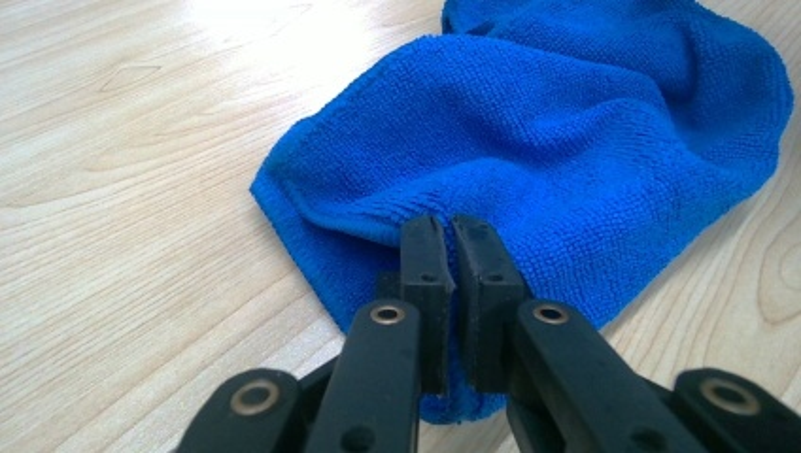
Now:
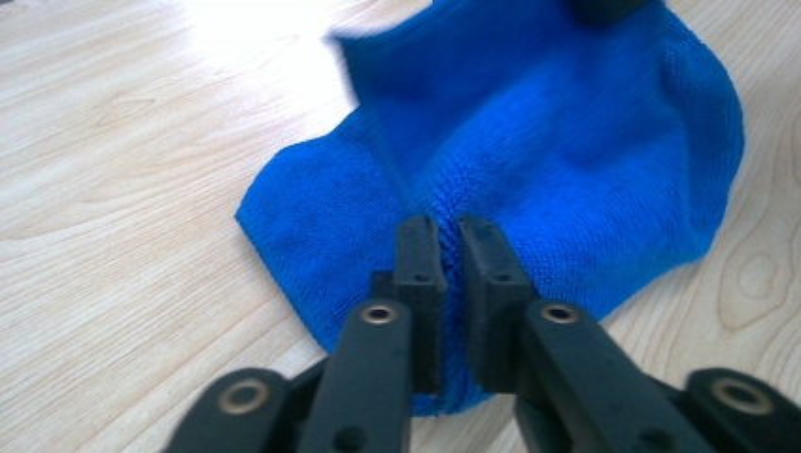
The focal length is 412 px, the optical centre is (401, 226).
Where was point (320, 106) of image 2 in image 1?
[334, 78]
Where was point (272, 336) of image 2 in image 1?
[286, 316]
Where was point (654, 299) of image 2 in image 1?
[690, 288]
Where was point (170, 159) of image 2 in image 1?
[178, 128]
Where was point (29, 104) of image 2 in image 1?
[28, 67]
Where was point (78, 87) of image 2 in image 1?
[80, 51]
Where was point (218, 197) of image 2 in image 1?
[228, 169]
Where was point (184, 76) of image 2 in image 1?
[192, 43]
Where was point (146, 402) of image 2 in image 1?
[152, 382]
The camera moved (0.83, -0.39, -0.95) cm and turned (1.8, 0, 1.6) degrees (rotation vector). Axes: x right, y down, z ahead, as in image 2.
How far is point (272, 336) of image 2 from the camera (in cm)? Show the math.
Same point in image 1: (286, 316)
Lens distortion: small
With the camera's turn undone = (286, 316) rotated by (-1.8, 0, -1.6) degrees = (288, 333)
Shift in x = 288 - 272 = 16 px
Pixels from centre = 288 - 401 = -113 px
Depth = (focal length · move right - pixels from centre · move ahead) / shift = (412 · 0.83 - (-113) · (-0.95)) / 16 = (341.96 - 107.35) / 16 = 234.61 / 16 = 14.7 cm
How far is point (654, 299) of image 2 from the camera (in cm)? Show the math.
Same point in image 1: (690, 288)
Lens distortion: small
With the camera's turn undone = (690, 288) rotated by (-1.8, 0, -1.6) degrees = (693, 293)
Shift in x = 693 - 654 = 39 px
Pixels from centre = 693 - 401 = 292 px
Depth = (focal length · move right - pixels from centre · move ahead) / shift = (412 · 0.83 - 292 · (-0.95)) / 39 = (341.96 - (-277.4)) / 39 = 619.36 / 39 = 15.9 cm
